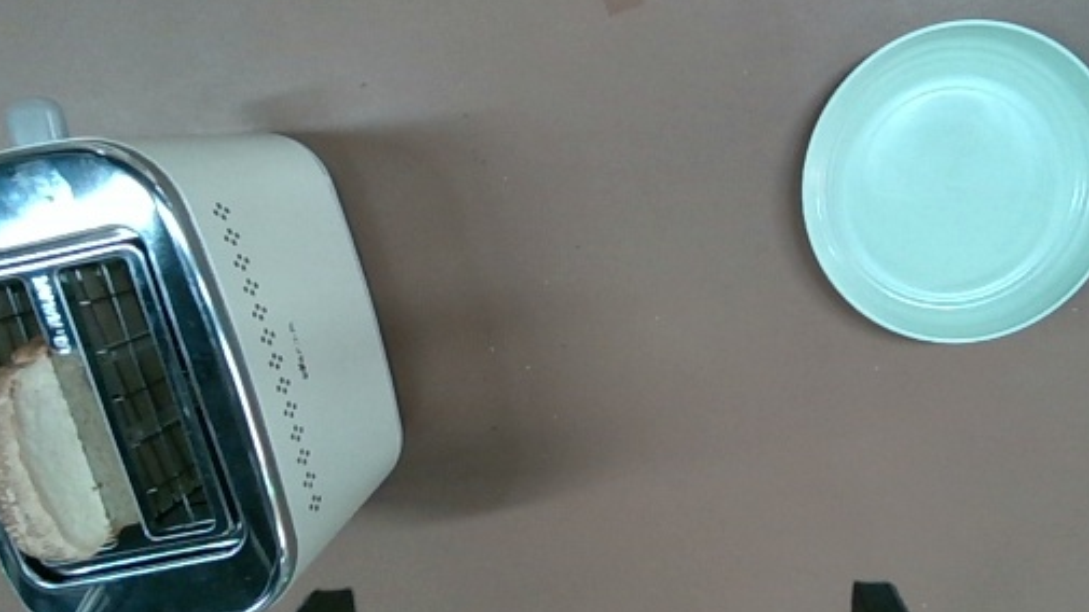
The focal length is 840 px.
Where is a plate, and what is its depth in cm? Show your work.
Position in the image: (965, 162)
Edge pixels: (846, 298), (1081, 64)
Apparent size = √((1081 − 846)² + (298 − 64)²) = 332 px
Physical size ≈ 19.9 cm
Distance = focal length × physical size / apparent size = 840 × 19.9 / 332 = 50.3 cm
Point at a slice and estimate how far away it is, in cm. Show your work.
Position in the image: (48, 464)
Edge pixels: (10, 365), (85, 557)
Apparent size = √((85 − 10)² + (557 − 365)²) = 206 px
Physical size ≈ 9.5 cm
Distance = focal length × physical size / apparent size = 840 × 9.5 / 206 = 38.7 cm
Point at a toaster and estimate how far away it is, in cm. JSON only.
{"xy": [188, 263], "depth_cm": 38.2}
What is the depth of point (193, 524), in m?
0.413
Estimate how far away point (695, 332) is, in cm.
56.4
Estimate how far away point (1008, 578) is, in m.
0.589
